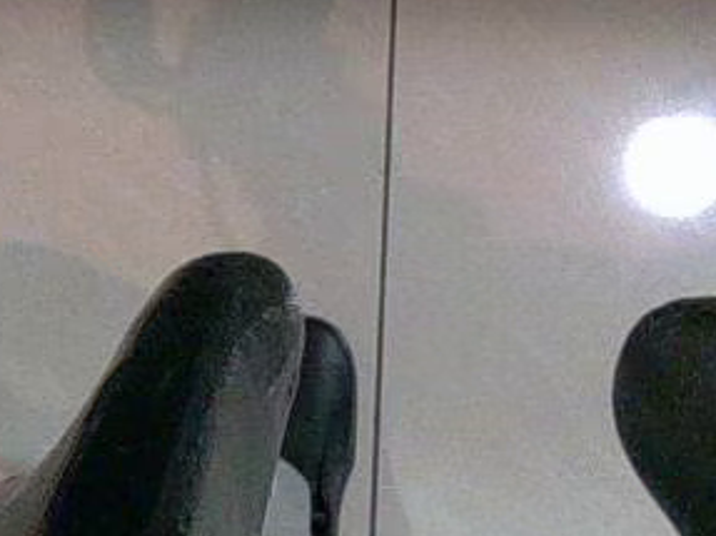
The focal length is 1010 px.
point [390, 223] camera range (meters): 0.64
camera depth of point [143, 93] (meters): 0.64
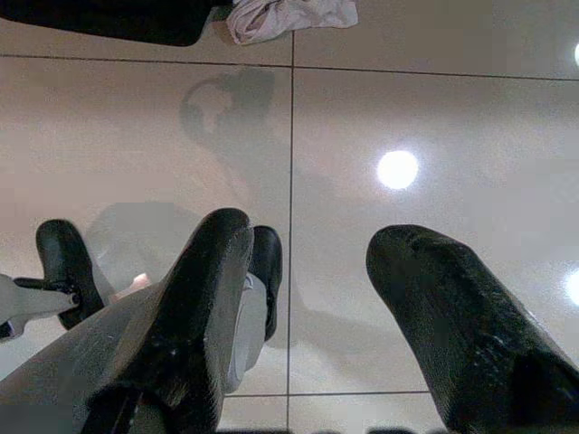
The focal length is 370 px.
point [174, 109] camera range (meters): 0.61
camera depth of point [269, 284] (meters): 0.60
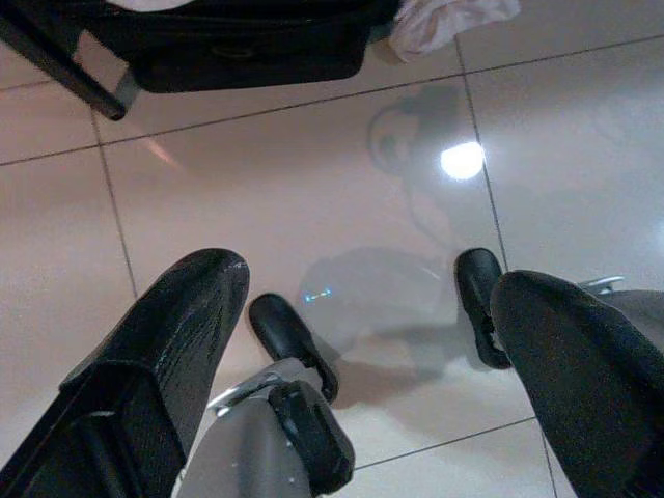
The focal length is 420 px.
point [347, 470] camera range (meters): 0.27
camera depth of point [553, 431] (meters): 0.08
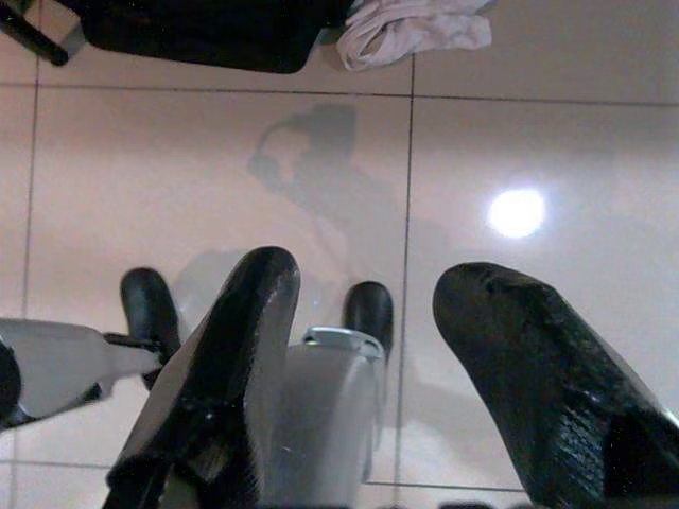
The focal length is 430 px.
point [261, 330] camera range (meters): 0.07
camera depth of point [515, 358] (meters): 0.07
